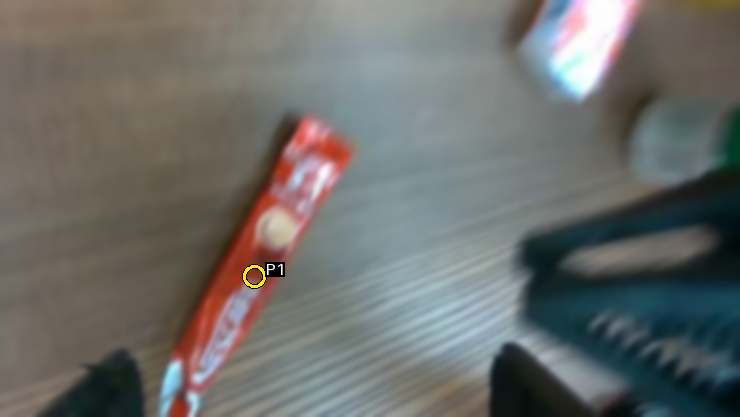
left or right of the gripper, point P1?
Left

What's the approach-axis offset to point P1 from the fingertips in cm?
About 12.7 centimetres

